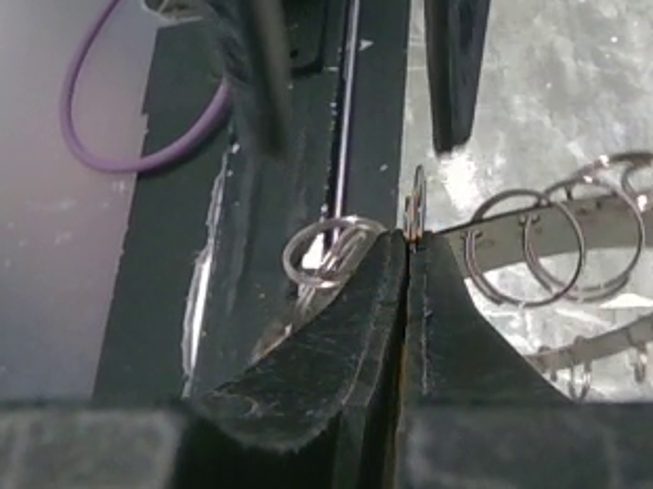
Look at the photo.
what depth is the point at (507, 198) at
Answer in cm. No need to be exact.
41

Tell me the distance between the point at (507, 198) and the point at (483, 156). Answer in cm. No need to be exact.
3

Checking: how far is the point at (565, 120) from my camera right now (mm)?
417

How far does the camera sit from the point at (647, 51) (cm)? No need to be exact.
41

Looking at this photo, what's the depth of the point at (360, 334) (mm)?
99

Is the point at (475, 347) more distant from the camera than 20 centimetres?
no

